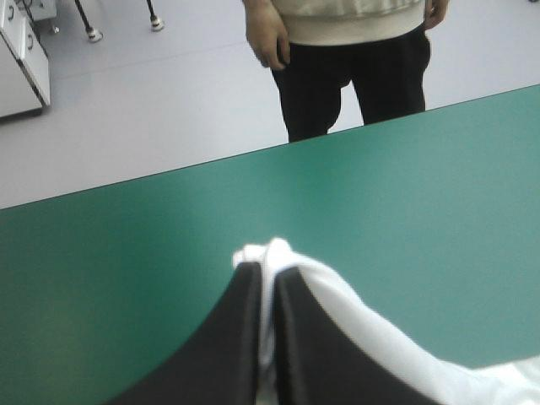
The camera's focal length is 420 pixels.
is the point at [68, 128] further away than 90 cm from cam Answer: yes
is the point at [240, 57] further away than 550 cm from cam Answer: no
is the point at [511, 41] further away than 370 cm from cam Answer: no
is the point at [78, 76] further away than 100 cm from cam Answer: yes
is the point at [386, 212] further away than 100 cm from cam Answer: no
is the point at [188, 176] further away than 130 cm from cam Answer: no
